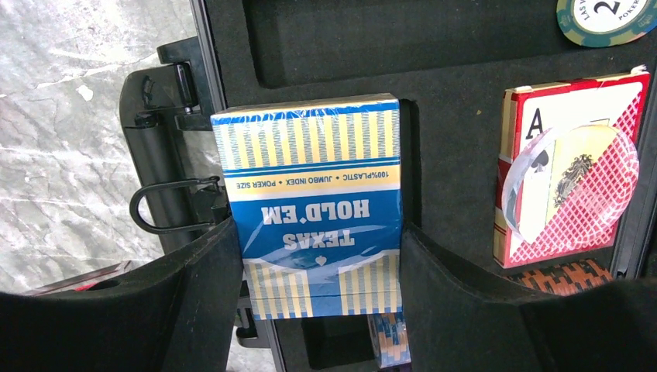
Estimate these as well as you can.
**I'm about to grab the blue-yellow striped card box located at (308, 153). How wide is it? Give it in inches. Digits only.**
2.5

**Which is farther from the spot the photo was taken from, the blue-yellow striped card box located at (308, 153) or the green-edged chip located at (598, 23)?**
green-edged chip

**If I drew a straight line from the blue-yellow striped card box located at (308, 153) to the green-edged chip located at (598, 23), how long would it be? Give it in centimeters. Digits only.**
14.9

